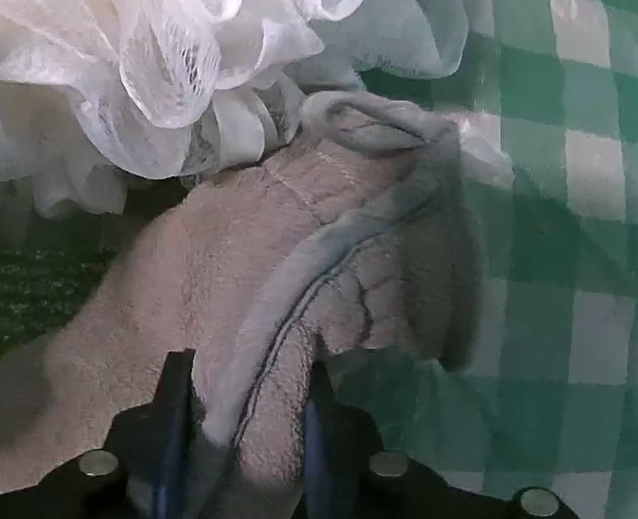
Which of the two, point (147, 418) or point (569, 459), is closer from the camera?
point (147, 418)

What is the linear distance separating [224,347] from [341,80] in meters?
0.078

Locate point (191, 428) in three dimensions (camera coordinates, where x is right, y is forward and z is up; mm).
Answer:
(-26, 98, -35)

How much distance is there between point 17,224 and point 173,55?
0.318ft

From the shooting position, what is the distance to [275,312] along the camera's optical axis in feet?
0.353

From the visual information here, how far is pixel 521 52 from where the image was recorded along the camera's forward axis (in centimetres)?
18.5

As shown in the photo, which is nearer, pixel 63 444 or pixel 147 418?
pixel 147 418

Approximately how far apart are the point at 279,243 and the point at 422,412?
0.087 m

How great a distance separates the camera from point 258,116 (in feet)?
0.394

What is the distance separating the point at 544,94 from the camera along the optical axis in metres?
0.184

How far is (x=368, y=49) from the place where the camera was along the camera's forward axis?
12.5 centimetres

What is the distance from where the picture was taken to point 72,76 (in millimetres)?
84

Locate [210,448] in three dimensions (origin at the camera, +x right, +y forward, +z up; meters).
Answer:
(-0.021, 0.096, -0.039)

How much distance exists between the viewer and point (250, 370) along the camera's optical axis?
0.103 meters

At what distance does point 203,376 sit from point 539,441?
12.9cm

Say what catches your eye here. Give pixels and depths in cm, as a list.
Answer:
- dark green textured cloth (4, 301): 14.4 cm
- grey fleece cloth (183, 301): 12.2 cm

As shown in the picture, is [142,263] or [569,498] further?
[569,498]

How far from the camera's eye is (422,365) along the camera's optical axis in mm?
167
